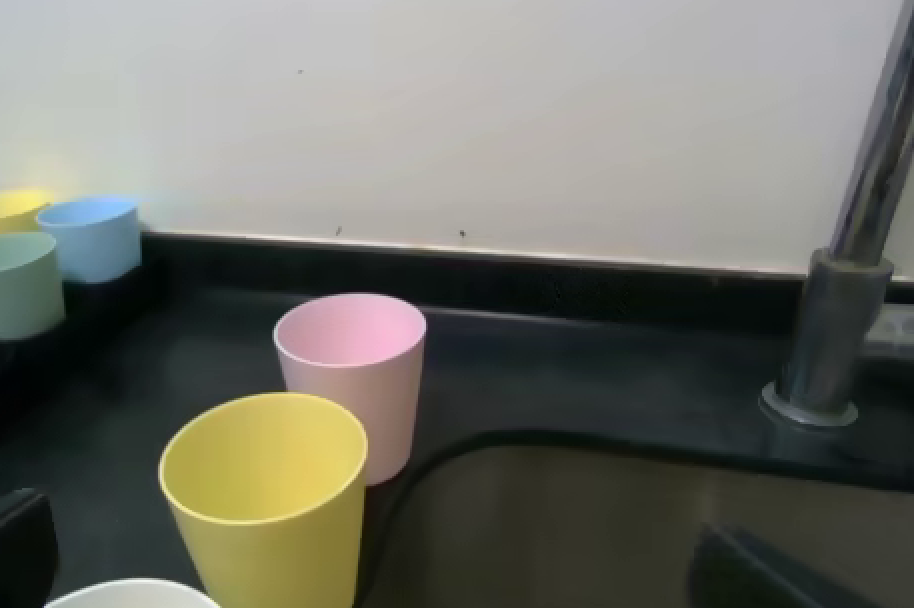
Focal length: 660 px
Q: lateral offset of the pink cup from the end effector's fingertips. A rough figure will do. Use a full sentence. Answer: The left/right displacement of the pink cup relative to the tool tip is 2cm to the left.
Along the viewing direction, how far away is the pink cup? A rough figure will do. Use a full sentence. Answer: The distance between the lens and the pink cup is 31cm.
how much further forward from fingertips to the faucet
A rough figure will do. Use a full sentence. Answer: The remaining forward travel before the fingers are even with the faucet is 27cm.
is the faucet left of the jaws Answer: no
